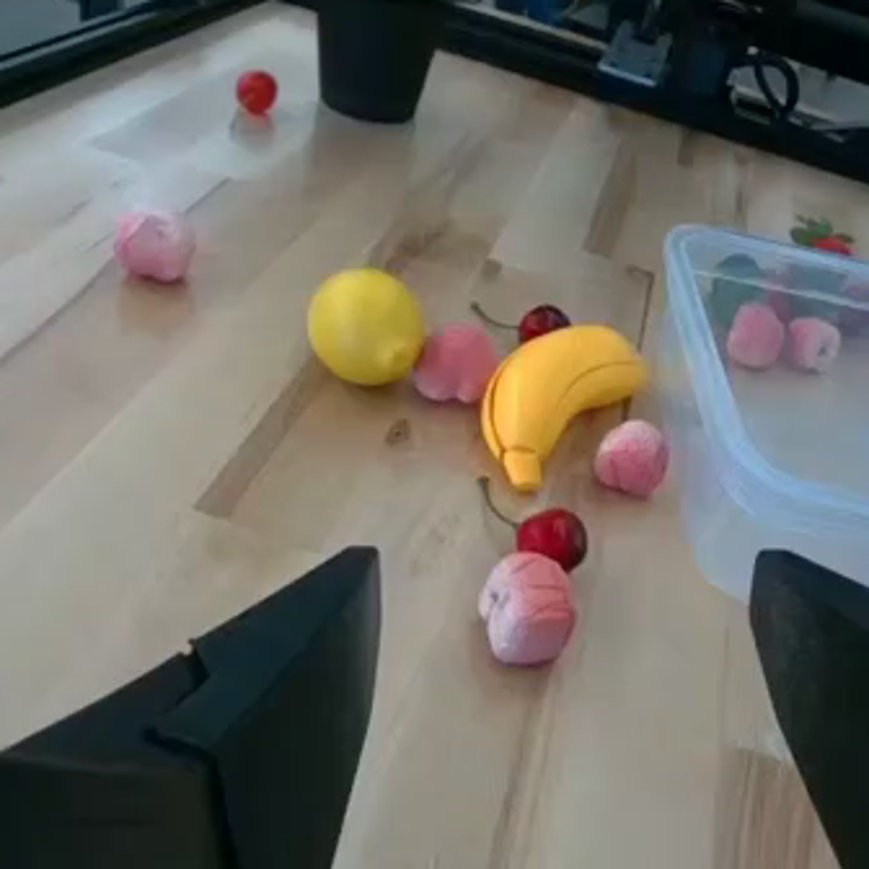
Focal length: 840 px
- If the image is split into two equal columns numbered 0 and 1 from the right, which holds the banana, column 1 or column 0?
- column 0
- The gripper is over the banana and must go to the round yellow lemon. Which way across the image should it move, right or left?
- left
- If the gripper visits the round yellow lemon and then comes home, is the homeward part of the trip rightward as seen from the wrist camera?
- yes
